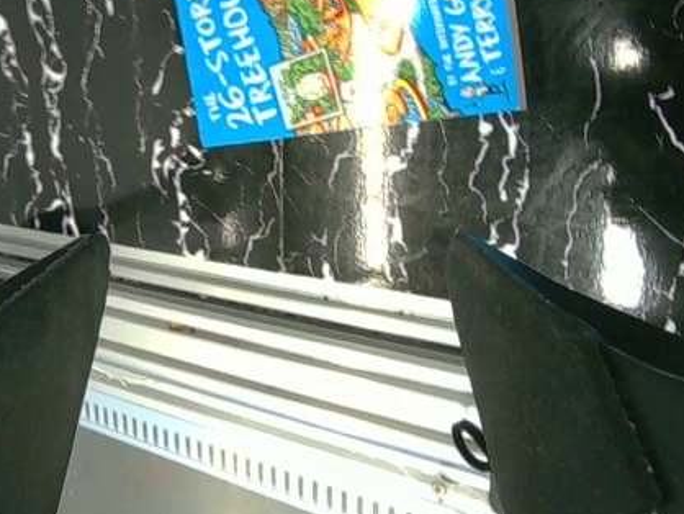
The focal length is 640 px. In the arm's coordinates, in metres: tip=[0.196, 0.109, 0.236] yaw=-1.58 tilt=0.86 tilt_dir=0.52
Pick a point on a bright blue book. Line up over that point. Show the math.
Bright blue book: pixel (351, 7)
Spot straight below the gripper: (494, 141)
Error right in the image: about -0.074 m
Error up in the image: about 0.071 m
Image right, in the arm's axes = (cos(yaw), sin(yaw)) = (cos(-1.58), sin(-1.58)) = (-0.009, -1.000)
Image up, in the arm's axes = (-sin(yaw), cos(yaw)) = (1.000, -0.009)
Move = error right * image right + error up * image up = -0.074 * (-0.009, -1.000) + 0.071 * (1.000, -0.009) = (0.072, 0.073) m
Goal = tip + move = (0.196, 0.109) + (0.072, 0.073) = (0.268, 0.182) m
Length of the move = sqrt(0.072^2 + 0.073^2) = 0.103 m
Already lined up (within 0.02 m)? 0.103 >= 0.02, so no
